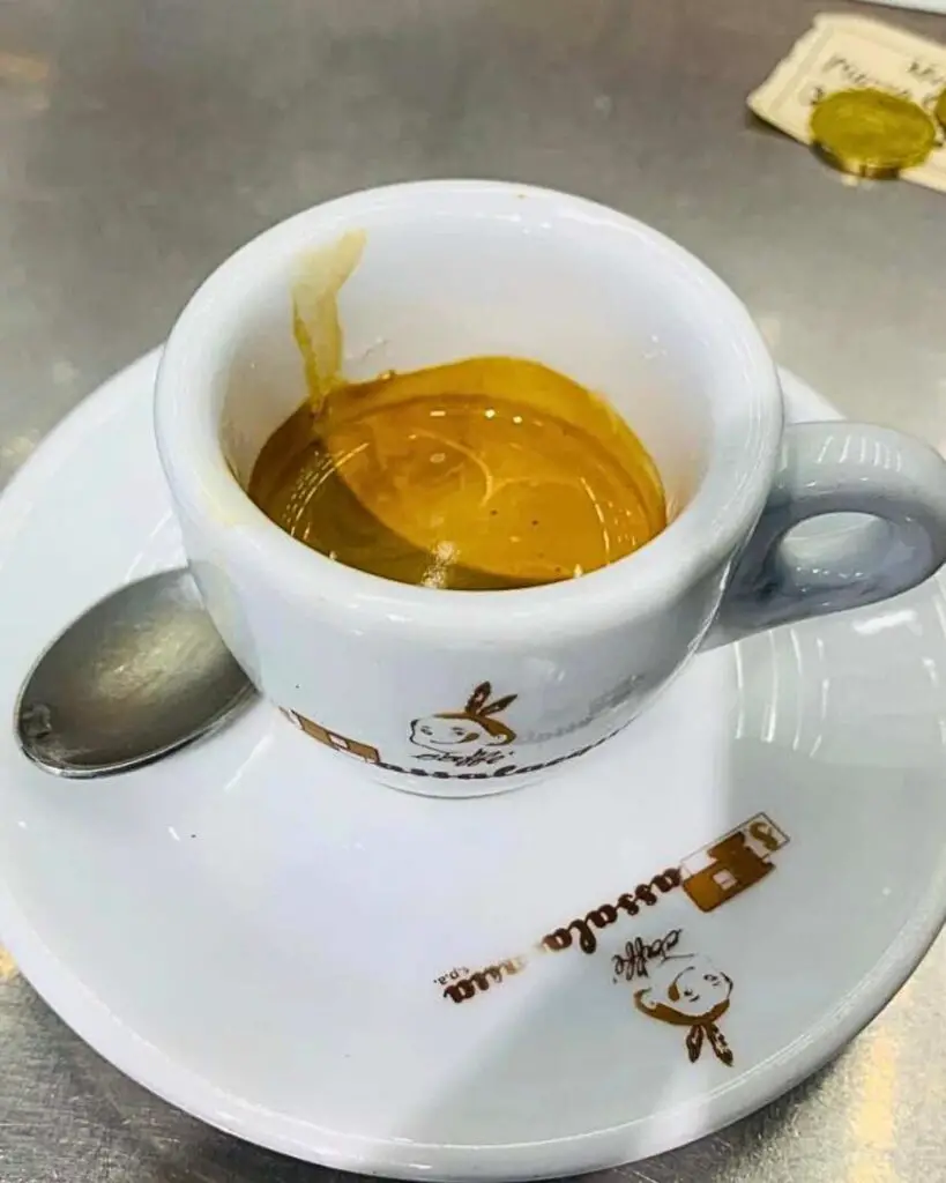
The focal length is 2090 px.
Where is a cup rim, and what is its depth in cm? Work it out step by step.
Location: (434, 605)
Edge pixels: (155, 407), (765, 492)
Apparent size = sqrt((765 - 155)^2 + (492 - 407)^2) = 616 px
Real size: about 6.1 cm
Distance = focal length * real size / apparent size = 2090 * 6.1 / 616 = 20.7 cm
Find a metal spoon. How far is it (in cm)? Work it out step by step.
Location: (131, 682)
Edge pixels: (23, 750), (215, 630)
Apparent size = sqrt((215 - 23)^2 + (750 - 630)^2) = 226 px
Real size: about 2.6 cm
Distance = focal length * real size / apparent size = 2090 * 2.6 / 226 = 24.0 cm
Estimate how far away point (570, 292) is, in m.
0.241
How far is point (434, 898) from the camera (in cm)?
22.7
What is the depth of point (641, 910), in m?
0.226
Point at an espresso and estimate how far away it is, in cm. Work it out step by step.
Location: (461, 478)
Edge pixels: (255, 471), (660, 485)
Apparent size = sqrt((660 - 255)^2 + (485 - 471)^2) = 405 px
Real size: about 5.0 cm
Distance = focal length * real size / apparent size = 2090 * 5.0 / 405 = 25.8 cm
